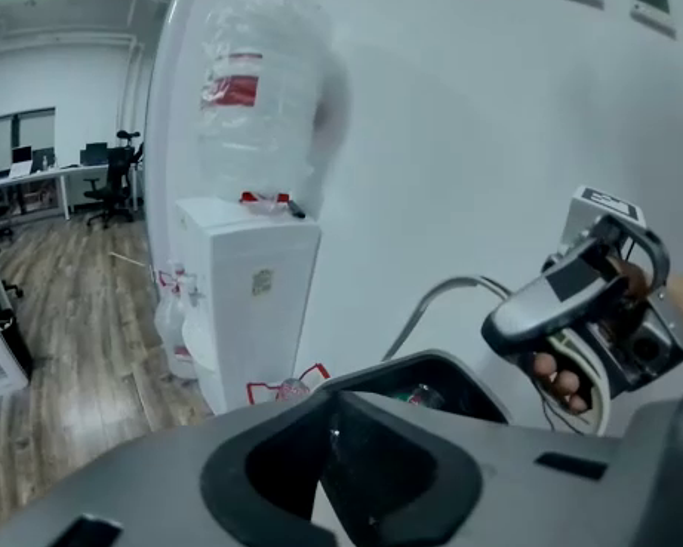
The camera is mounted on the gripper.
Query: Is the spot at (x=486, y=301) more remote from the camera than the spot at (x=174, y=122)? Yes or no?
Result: No.
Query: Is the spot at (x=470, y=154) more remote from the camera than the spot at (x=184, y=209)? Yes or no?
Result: No.
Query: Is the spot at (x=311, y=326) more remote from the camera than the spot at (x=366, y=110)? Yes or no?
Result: Yes.
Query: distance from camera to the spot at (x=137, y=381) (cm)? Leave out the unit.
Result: 75.9
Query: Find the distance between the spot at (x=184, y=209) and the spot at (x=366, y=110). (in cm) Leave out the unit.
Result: 44.3
